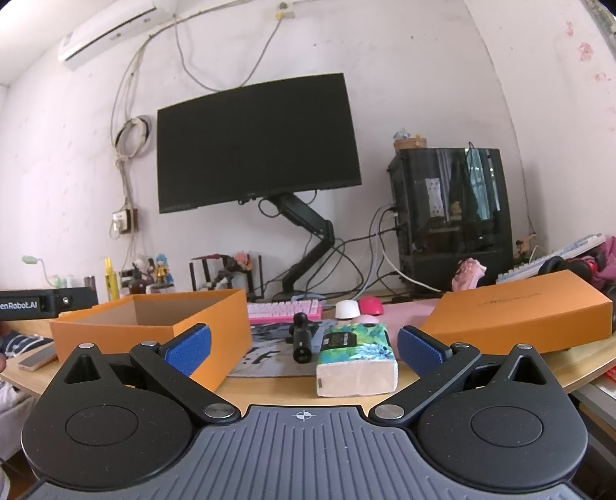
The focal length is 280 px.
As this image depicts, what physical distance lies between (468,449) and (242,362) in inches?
17.97

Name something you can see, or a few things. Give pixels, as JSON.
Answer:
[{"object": "air conditioner", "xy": [107, 32]}]

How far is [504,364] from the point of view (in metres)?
0.066

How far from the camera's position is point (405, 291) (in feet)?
2.781

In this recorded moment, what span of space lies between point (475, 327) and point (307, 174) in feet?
1.821

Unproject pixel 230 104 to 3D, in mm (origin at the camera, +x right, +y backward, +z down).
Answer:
(-210, -727, -433)

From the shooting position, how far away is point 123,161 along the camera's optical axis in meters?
1.024

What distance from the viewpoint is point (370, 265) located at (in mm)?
957

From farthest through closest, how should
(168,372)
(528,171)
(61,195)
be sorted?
(61,195) > (528,171) > (168,372)

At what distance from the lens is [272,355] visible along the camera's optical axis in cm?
47.3

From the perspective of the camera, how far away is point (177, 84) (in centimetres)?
99.6

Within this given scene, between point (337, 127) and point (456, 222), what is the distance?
0.434 metres

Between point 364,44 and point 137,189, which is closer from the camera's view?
point 364,44

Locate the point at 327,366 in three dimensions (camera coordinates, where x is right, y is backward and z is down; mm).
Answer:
(26, -316, 127)

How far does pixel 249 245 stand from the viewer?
39.44 inches

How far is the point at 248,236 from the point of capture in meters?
1.000

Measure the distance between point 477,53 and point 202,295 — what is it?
4.524 feet

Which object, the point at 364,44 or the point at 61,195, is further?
the point at 61,195
